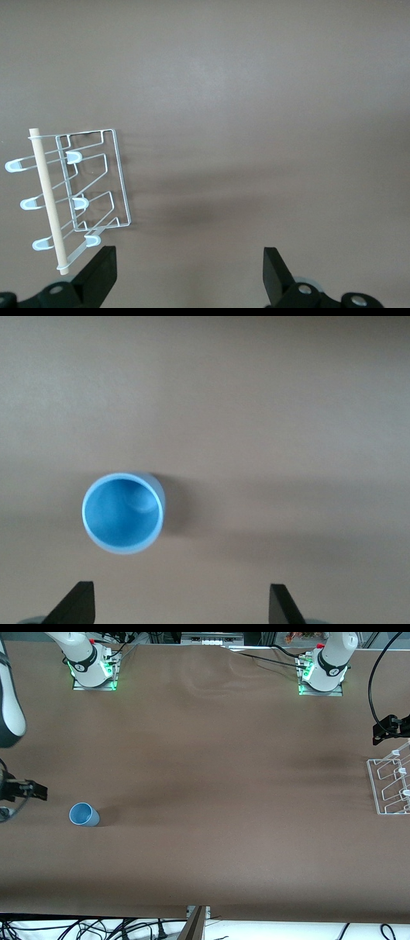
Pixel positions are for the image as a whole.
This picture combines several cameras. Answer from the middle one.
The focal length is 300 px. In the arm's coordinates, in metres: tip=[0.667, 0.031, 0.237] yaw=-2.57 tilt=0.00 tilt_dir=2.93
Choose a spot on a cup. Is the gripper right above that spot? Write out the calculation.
Cup: pixel (123, 513)
Spot straight below the gripper: (194, 504)
Offset right in the picture: about -0.089 m
Offset up in the picture: about -0.005 m
Picture right, in the arm's axes = (cos(yaw), sin(yaw)) = (cos(-2.57), sin(-2.57)) = (-0.841, -0.541)
Picture up, in the arm's axes = (-sin(yaw), cos(yaw)) = (0.541, -0.841)
Move = offset right * picture right + offset up * picture up = -0.089 * (-0.841, -0.541) + (-0.005) * (0.541, -0.841) = (0.072, 0.052) m
Goal = tip + move = (0.667, 0.031) + (0.072, 0.052) = (0.739, 0.083) m
Length of the move = sqrt(0.072^2 + 0.052^2) = 0.089 m
Lined up (within 0.02 m)? 0.089 >= 0.02, so no
